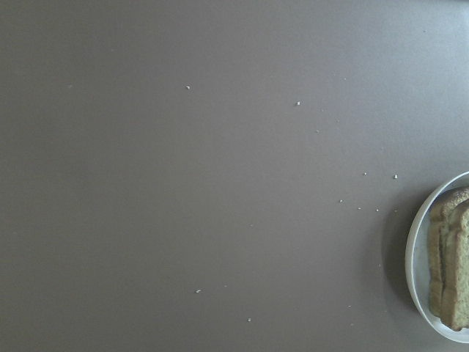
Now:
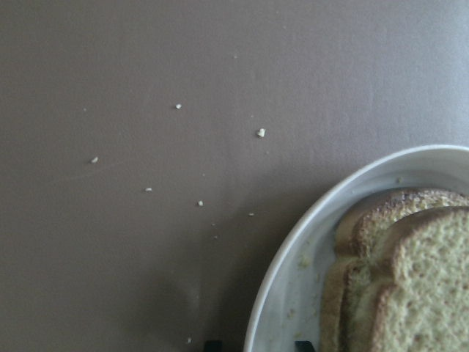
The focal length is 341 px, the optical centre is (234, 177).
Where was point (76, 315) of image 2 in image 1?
[341, 259]
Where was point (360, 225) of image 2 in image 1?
[442, 208]
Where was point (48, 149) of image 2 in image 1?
[325, 199]
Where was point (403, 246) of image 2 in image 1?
[463, 215]
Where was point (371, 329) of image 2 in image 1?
[455, 247]
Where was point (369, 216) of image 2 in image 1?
[445, 204]
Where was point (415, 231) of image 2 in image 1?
[466, 209]
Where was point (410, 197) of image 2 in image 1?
[460, 193]
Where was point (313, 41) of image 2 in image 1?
[410, 132]
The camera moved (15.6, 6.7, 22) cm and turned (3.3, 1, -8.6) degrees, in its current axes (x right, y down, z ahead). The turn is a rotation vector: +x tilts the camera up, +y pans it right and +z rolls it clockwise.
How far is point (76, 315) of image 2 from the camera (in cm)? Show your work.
Same point in image 1: (341, 259)
Lens distortion: small
Corrected for the turn = (341, 259) rotated by (-3.3, -1, 8.6) degrees = (321, 294)
Disparity in x = 321 - 76 = 245 px
Pixels from centre = 321 - 234 = 87 px
Depth = (focal length * move right - pixels from centre * move ahead) / disparity = (341 * 15.6 - 87 * 22) / 245 = (5319.6 - 1914) / 245 = 3405.6 / 245 = 13.9 cm
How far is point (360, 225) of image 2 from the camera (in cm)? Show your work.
Same point in image 1: (442, 208)
Lens distortion: small
Corrected for the turn = (442, 208) rotated by (-3.3, -1, 8.6) degrees = (427, 258)
Disparity in x = 427 - 360 = 67 px
Pixels from centre = 427 - 234 = 193 px
Depth = (focal length * move right - pixels from centre * move ahead) / disparity = (341 * 15.6 - 193 * 22) / 67 = (5319.6 - 4246) / 67 = 1073.6 / 67 = 16.0 cm
